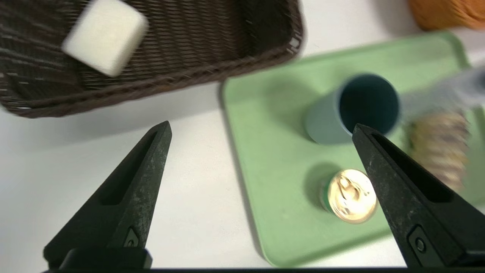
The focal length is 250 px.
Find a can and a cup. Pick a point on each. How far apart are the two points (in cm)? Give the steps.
Can: at (347, 193), depth: about 30.6 cm
Cup: at (362, 103), depth: about 28.5 cm
Gap in the image plane: about 11.1 cm
Depth gap = 30.6 - 28.5 = 2.1 cm
Straight-line distance = sqrt(gap in the image plane^2 + depth gap^2) = sqrt(11.1^2 + 2.1^2) = 11.3 cm
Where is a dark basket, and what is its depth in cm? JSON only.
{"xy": [214, 39], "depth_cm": 33.8}
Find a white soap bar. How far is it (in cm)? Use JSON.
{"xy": [103, 40], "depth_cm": 27.6}
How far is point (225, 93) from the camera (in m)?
0.335
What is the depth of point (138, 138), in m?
0.316
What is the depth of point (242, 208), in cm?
32.3
